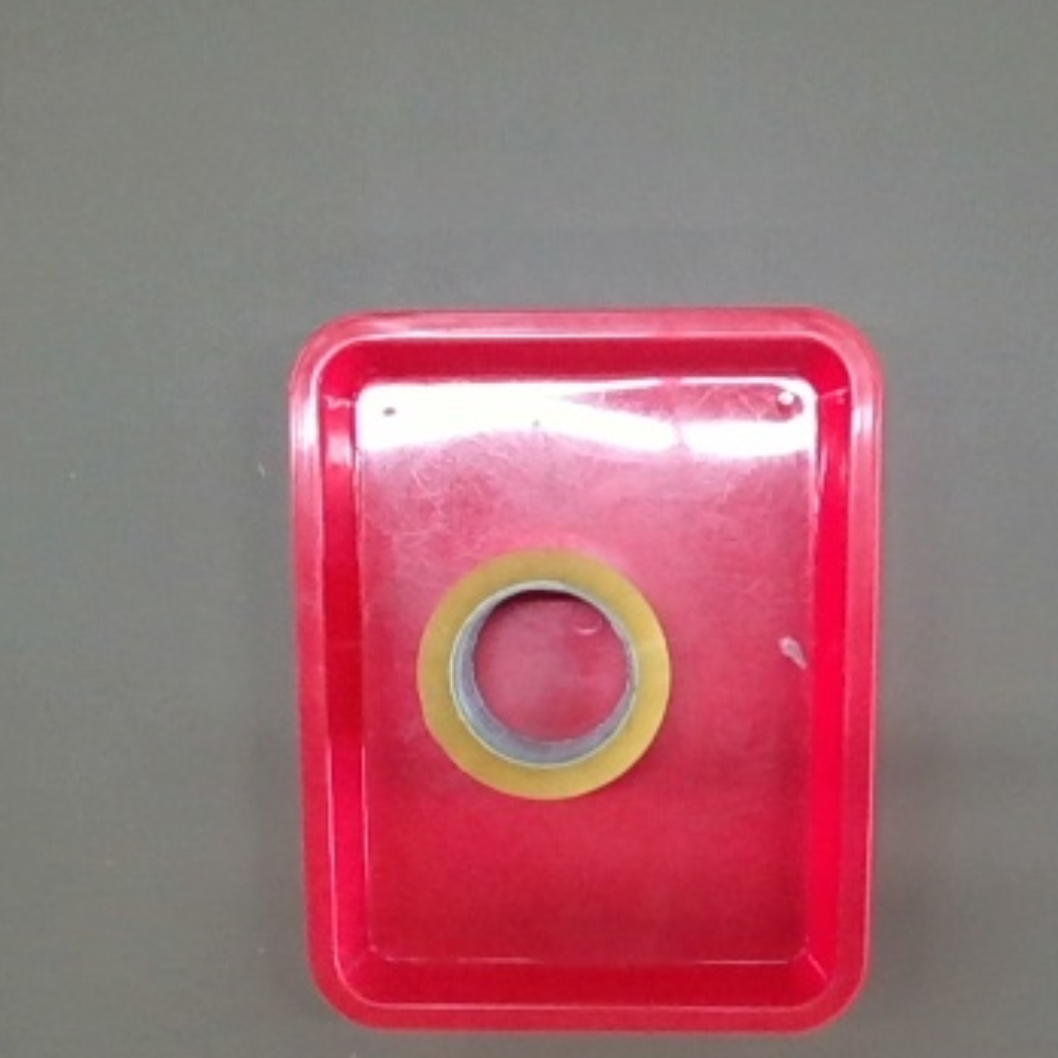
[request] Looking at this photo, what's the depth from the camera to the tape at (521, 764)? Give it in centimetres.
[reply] 52.7 centimetres
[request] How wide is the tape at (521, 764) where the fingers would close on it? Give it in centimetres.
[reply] 11.2 centimetres
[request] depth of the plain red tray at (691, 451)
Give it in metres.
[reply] 0.557 metres
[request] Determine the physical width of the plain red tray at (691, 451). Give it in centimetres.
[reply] 26.3 centimetres
